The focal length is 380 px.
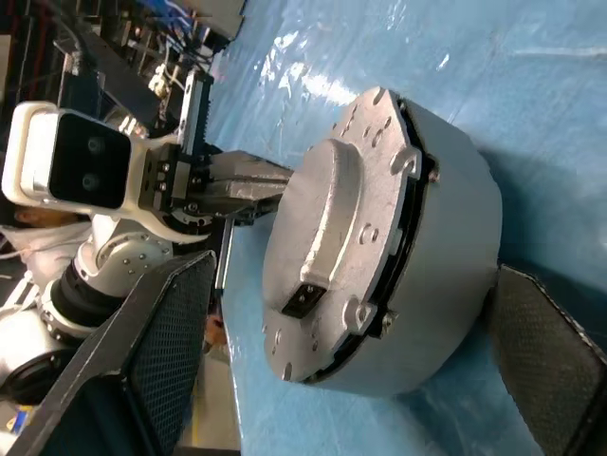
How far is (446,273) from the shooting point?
0.268 ft

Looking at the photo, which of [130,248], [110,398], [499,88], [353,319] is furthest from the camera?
[130,248]

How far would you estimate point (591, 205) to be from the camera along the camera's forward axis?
8.8cm

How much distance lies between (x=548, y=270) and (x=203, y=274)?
0.286 ft

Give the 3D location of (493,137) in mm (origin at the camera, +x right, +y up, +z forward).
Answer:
(63, 29, 120)

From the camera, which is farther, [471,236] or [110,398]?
[471,236]

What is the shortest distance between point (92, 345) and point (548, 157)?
4.57 inches

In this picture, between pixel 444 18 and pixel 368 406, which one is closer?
pixel 368 406

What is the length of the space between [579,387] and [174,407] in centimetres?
7.2

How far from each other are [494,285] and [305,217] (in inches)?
1.93

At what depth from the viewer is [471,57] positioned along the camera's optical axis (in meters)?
0.14

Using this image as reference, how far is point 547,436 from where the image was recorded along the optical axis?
6.9 centimetres

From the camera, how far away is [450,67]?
15.0 cm

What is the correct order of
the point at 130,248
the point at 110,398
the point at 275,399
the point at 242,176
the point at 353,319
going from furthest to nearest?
the point at 130,248
the point at 275,399
the point at 242,176
the point at 353,319
the point at 110,398

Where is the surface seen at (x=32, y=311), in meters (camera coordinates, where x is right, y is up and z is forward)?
(-0.221, -0.069, 0.311)

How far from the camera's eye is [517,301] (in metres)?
0.08

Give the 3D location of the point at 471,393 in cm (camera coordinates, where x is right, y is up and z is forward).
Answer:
(4.6, -4.4, 9.8)

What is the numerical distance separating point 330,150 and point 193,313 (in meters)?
0.05

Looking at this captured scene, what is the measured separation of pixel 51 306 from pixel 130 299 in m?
0.26

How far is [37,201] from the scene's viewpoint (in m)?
0.15

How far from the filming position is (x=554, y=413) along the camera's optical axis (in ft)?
0.22

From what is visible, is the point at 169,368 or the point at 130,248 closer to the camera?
the point at 169,368

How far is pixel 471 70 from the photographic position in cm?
13.9
